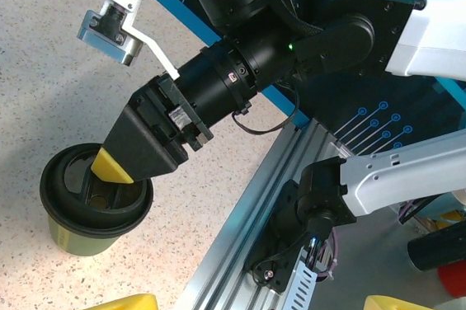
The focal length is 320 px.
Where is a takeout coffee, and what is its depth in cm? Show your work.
Location: (78, 231)
Endpoints: (43, 171), (130, 231)
Size in pixels = sqrt((130 - 43)^2 + (231 - 171)^2) = 106 px
Physical size: about 8.3 cm
Depth = focal length * physical size / size in pixels = 320 * 8.3 / 106 = 25.1 cm
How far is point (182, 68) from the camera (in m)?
0.26
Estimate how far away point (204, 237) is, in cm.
43.4
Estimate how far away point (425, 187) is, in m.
0.35
